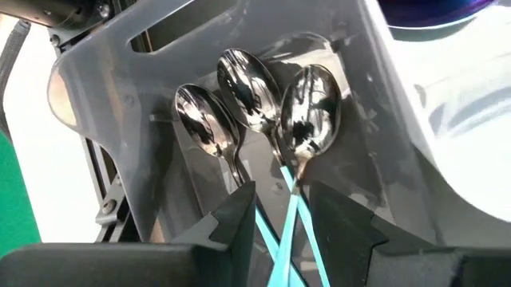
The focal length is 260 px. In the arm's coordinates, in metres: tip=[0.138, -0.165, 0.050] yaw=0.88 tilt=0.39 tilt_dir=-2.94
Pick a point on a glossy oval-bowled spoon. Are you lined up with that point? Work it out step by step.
Glossy oval-bowled spoon: pixel (210, 126)
Where the gripper would land: (301, 167)
Error right in the picture ~ -0.051 m
Error up in the picture ~ 0.026 m
Picture right, in the arm's axes = (cos(yaw), sin(yaw)) = (cos(0.88), sin(0.88)) = (0.637, 0.771)
Picture up, in the arm's axes = (-sin(yaw), cos(yaw)) = (-0.771, 0.637)
Move = error right * picture right + error up * picture up = -0.051 * (0.637, 0.771) + 0.026 * (-0.771, 0.637) = (-0.053, -0.023) m
Goal = tip + move = (0.138, -0.165) + (-0.053, -0.023) = (0.085, -0.188) m
Distance to move = sqrt((-0.053)**2 + (-0.023)**2) = 0.058 m
Lined up (within 0.02 m)? 0.058 >= 0.02, so no
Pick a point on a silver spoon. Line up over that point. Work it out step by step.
Silver spoon: pixel (249, 88)
Where the gripper would land: (301, 167)
Error right in the picture ~ -0.025 m
Error up in the picture ~ 0.047 m
Picture right, in the arm's axes = (cos(yaw), sin(yaw)) = (cos(0.88), sin(0.88)) = (0.637, 0.771)
Picture up, in the arm's axes = (-sin(yaw), cos(yaw)) = (-0.771, 0.637)
Move = error right * picture right + error up * picture up = -0.025 * (0.637, 0.771) + 0.047 * (-0.771, 0.637) = (-0.052, 0.011) m
Goal = tip + move = (0.138, -0.165) + (-0.052, 0.011) = (0.086, -0.154) m
Distance to move = sqrt((-0.052)**2 + 0.011**2) = 0.053 m
Already lined up (within 0.02 m)? 0.053 >= 0.02, so no
